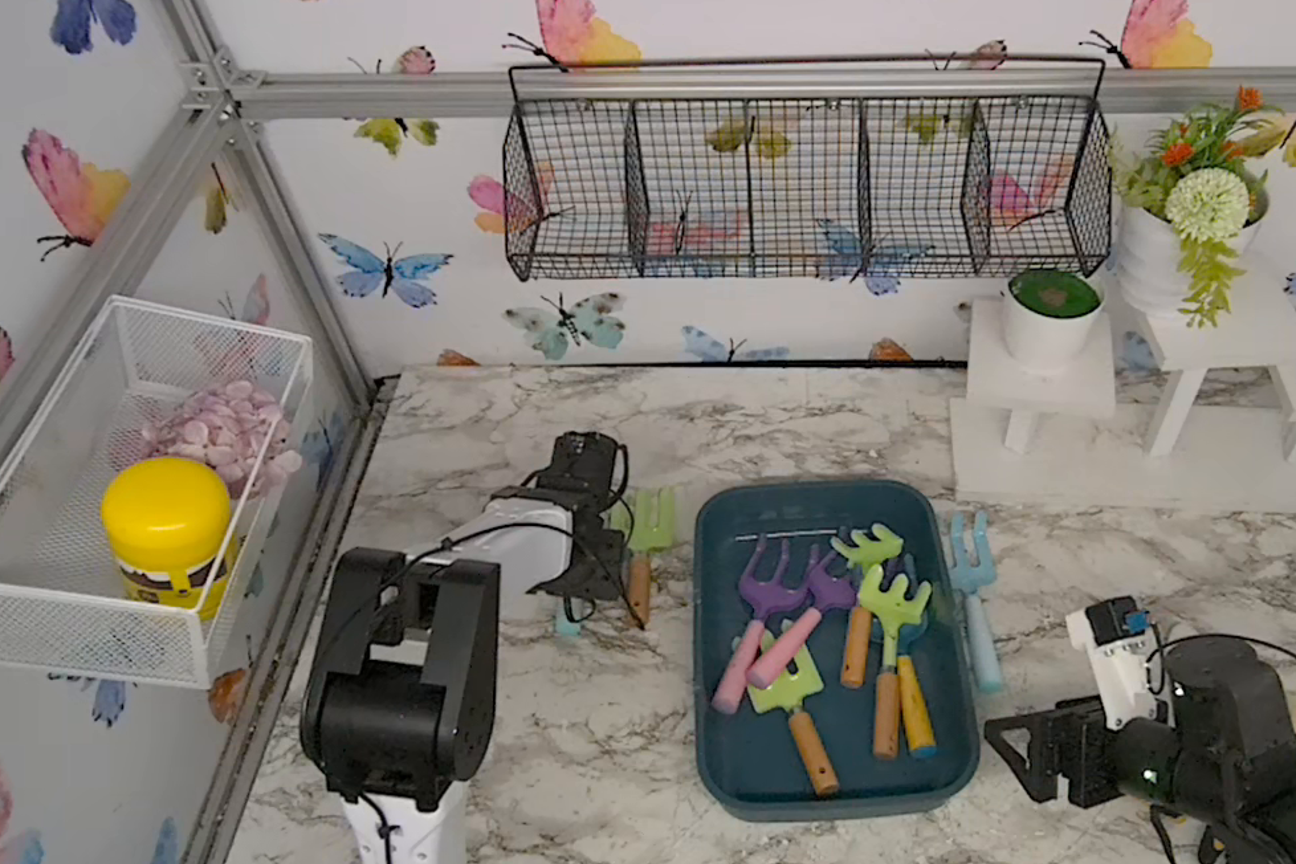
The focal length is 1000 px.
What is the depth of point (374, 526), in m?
1.11
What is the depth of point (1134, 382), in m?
1.25
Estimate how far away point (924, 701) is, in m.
0.94
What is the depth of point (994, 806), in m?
0.91
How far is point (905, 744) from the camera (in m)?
0.93
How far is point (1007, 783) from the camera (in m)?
0.92
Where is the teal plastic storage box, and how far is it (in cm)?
(754, 765), 91.6 cm
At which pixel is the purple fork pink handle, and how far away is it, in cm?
(763, 598), 103.4 cm
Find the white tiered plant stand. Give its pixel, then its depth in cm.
(1174, 416), 109.3 cm
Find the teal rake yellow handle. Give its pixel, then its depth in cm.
(918, 730), 92.8 cm
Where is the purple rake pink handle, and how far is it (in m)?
(828, 587), 1.039 m
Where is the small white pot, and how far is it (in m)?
(1051, 313), 0.974 m
